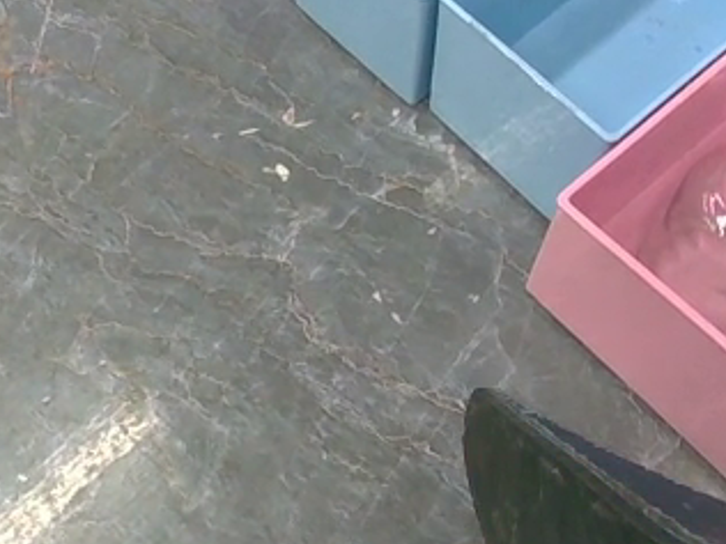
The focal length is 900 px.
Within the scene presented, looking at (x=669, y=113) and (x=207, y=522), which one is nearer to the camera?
(x=669, y=113)

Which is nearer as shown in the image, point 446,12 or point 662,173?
point 446,12

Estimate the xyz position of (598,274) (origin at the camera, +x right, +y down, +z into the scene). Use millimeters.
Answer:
(68, 1, 280)

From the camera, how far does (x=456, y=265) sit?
1.113 ft

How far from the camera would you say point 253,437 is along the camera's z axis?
31.6cm

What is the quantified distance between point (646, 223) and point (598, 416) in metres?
0.07

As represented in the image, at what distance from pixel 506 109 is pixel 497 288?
0.07m

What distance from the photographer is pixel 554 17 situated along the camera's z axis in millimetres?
371

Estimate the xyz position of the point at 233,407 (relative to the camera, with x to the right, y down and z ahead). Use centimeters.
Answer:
(-4.7, 4.9, 32.0)

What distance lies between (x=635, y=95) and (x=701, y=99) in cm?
6.7

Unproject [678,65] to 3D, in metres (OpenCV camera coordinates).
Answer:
(0.118, -0.078, 0.365)

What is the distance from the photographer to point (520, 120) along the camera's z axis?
0.31m

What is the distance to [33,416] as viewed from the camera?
319 millimetres

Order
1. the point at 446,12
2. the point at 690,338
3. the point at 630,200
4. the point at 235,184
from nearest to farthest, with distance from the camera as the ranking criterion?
1. the point at 690,338
2. the point at 446,12
3. the point at 630,200
4. the point at 235,184

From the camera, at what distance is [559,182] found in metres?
0.32

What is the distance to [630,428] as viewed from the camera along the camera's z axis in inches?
12.48

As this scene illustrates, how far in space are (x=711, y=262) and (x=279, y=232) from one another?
14.8 cm

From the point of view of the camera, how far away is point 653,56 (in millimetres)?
366

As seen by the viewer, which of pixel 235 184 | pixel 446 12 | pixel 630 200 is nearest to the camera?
pixel 446 12

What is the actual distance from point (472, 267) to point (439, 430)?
62mm

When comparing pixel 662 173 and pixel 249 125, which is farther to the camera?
pixel 249 125

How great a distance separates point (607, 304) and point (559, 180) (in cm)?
5.0

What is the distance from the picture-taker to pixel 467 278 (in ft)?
1.11
